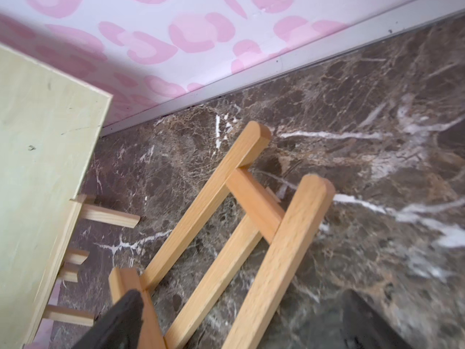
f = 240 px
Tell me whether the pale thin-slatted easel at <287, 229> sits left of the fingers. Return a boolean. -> False
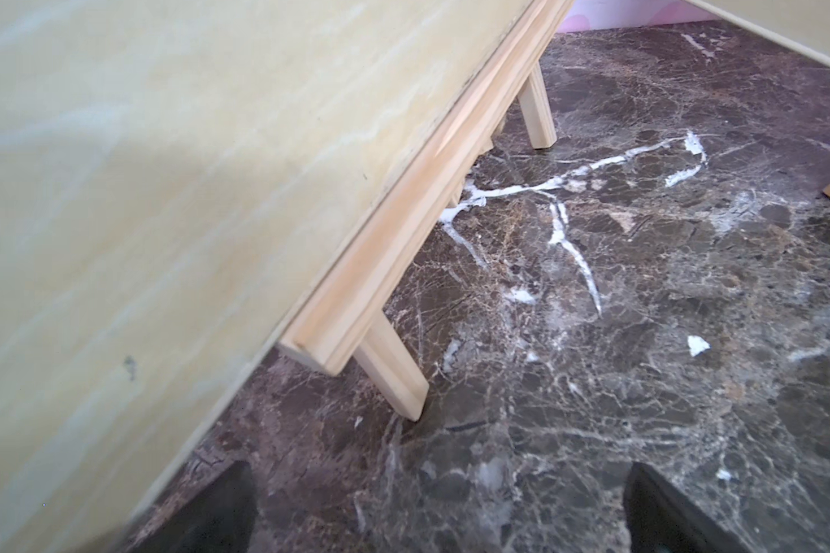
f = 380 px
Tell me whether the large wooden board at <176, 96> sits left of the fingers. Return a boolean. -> True
